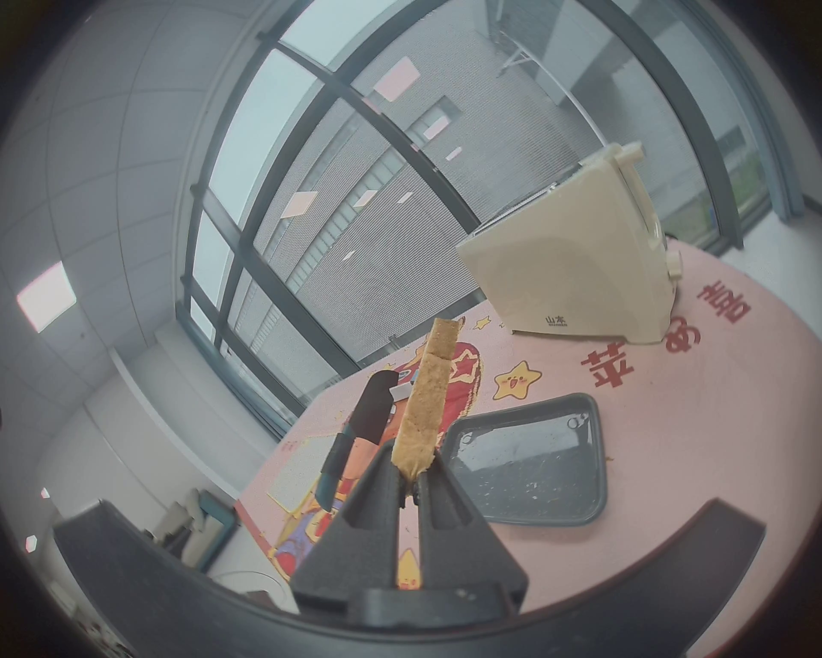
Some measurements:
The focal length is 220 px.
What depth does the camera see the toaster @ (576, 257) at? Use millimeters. Roughly 162mm
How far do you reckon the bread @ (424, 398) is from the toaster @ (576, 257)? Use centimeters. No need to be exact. Roughly 19cm
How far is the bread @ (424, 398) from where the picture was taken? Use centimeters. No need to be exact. Roughly 8cm
